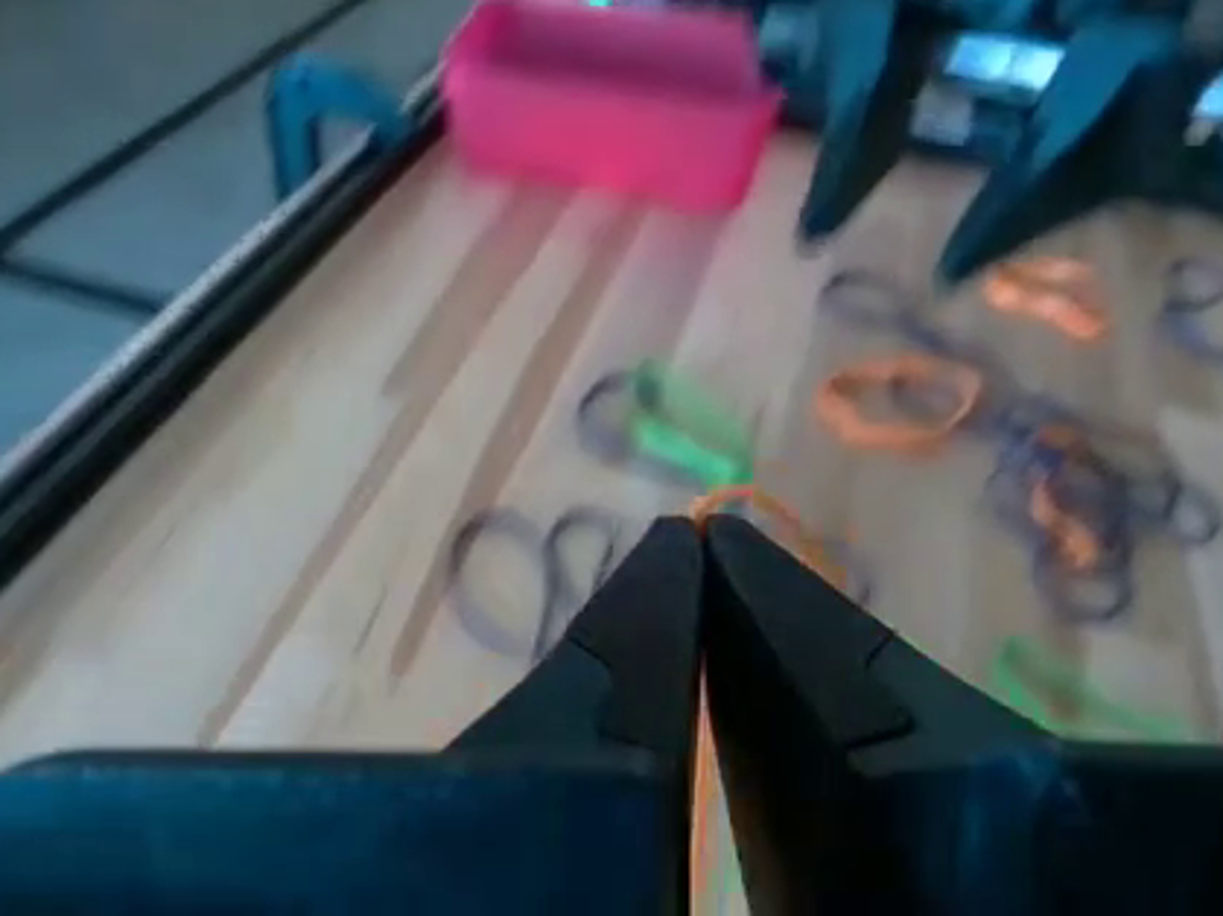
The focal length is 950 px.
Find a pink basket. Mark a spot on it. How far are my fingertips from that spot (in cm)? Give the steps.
Where the fingertips would meet: pixel (706, 564), depth ≈ 11.0 cm
Pink basket: pixel (608, 100), depth ≈ 49.6 cm
Forward = object depth - fingertip depth = 49.6 - 11.0 = 38.6 cm
Right of the fingertips ≈ -1.6 cm
Down from the fingertips ≈ -17.6 cm
Straight-line distance = √(forward² + right² + down²) = √(38.6² + (-1.6)² + (-17.6)²) = 42.5 cm
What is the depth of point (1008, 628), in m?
0.339
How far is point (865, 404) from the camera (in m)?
0.424
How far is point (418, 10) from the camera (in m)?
3.009
